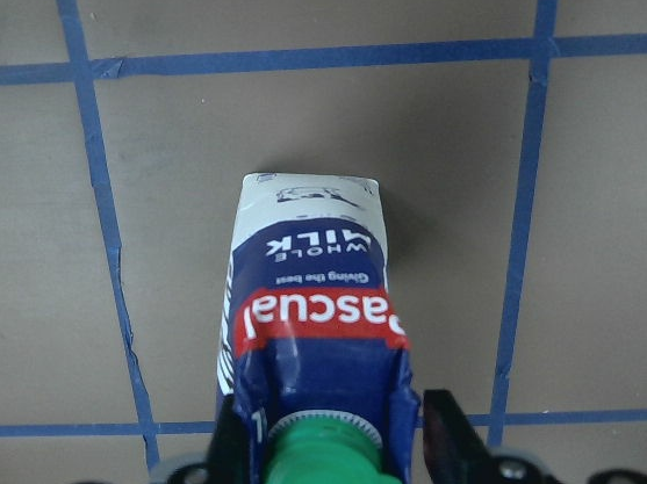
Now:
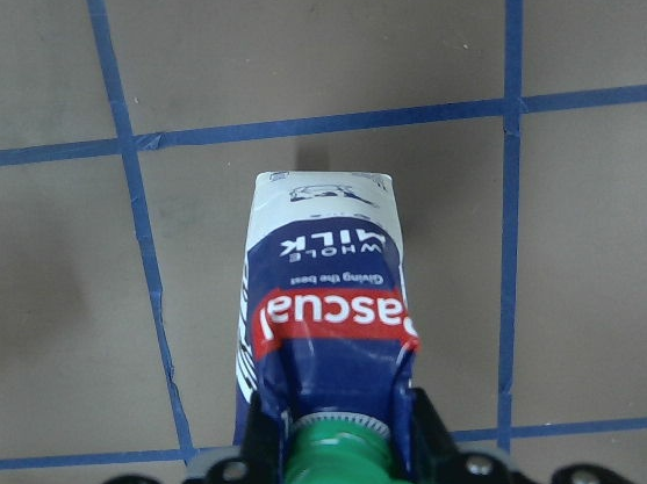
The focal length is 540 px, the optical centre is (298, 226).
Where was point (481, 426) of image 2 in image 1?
[472, 411]
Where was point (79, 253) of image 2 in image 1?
[24, 199]
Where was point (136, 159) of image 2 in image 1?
[92, 89]
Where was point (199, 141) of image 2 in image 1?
[167, 70]
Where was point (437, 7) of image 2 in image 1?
out of view
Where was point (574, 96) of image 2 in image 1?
[614, 41]
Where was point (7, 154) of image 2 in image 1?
out of view
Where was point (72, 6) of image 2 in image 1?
out of view
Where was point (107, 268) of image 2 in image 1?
[57, 218]
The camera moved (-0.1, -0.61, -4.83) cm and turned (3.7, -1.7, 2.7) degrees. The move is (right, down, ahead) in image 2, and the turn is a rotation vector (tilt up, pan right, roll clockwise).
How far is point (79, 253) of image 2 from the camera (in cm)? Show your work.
In image 1: (24, 199)
Lens distortion: small
Corrected for the turn = (24, 199) rotated by (-3.7, 1.7, -2.7) degrees = (44, 246)
Shift in x = 44 - 79 = -35 px
Pixels from centre = 44 - 298 = -254 px
Depth = (focal length * move right - pixels from centre * move ahead) / shift = (540 * (-0.1) - (-254) * (-4.83)) / (-35) = (-54 - 1226.82) / (-35) = -1280.82 / (-35) = 36.6 cm
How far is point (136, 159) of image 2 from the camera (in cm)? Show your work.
In image 1: (92, 89)
Lens distortion: small
Corrected for the turn = (92, 89) rotated by (-3.7, 1.7, -2.7) degrees = (108, 136)
Shift in x = 108 - 136 = -28 px
Pixels from centre = 108 - 298 = -190 px
Depth = (focal length * move right - pixels from centre * move ahead) / shift = (540 * (-0.1) - (-190) * (-4.83)) / (-28) = (-54 - 917.7) / (-28) = -971.7 / (-28) = 34.7 cm
